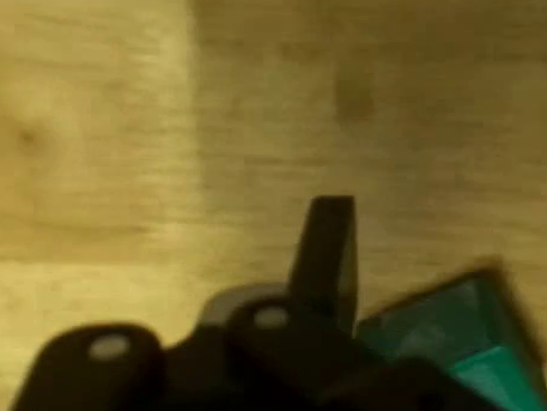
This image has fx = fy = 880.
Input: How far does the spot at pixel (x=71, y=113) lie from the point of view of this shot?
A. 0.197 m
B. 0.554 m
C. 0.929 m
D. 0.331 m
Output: A
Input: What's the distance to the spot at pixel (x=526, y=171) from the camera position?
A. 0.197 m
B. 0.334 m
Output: A
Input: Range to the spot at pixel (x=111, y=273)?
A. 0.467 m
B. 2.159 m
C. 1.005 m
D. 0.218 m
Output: D
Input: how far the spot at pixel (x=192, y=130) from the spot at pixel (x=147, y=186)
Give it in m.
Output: 0.017 m
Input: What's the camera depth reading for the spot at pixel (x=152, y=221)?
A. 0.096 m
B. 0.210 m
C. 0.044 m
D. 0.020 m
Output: B
